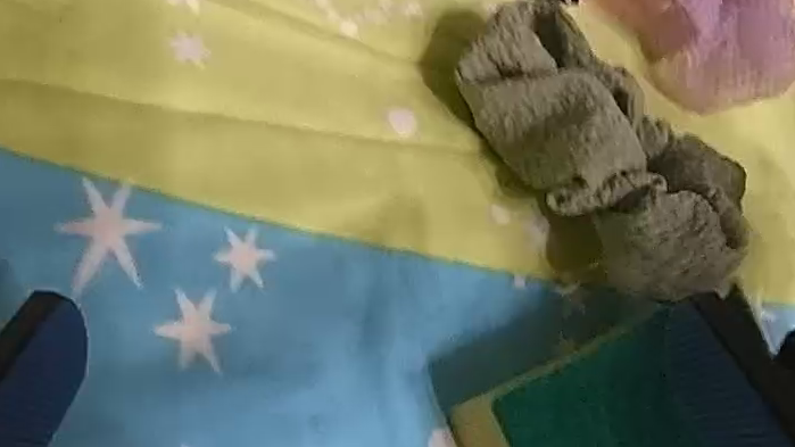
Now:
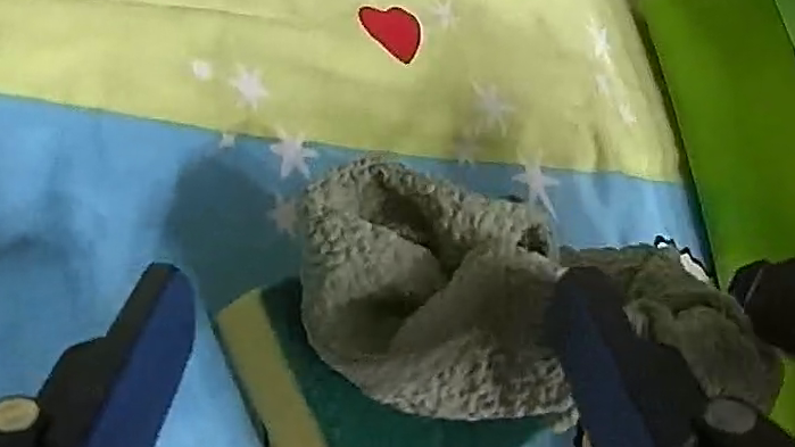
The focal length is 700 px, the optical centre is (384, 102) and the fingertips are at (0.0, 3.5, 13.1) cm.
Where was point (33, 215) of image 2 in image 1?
[350, 352]
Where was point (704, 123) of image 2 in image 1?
out of view
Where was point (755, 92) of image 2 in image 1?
out of view
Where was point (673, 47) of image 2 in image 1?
out of view
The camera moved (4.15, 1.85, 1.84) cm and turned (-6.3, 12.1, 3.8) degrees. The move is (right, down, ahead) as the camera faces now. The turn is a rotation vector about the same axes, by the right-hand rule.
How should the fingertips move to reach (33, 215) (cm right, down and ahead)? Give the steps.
Same point in image 1: (350, 352)
Lens distortion: too large to triangulate
Depth ≈ 14.4 cm
Right of the camera ≈ -8.0 cm
Down from the camera ≈ 2.6 cm
Offset = (right, down, depth) − fingertips = (-8.0, 2.6, 14.4) − (0.0, 3.5, 13.1) = (-8.0, -0.9, 1.3) cm
If I closed now, would that point be between the fingertips? no
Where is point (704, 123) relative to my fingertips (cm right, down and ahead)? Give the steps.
Same point in image 1: out of view, so can't triangulate
Depth ≈ 31.2 cm
Right of the camera ≈ 15.4 cm
Down from the camera ≈ 1.0 cm
Offset = (right, down, depth) − fingertips = (15.4, 1.0, 31.2) − (0.0, 3.5, 13.1) = (15.4, -2.5, 18.1) cm
If I closed now, would that point be between the fingertips? no
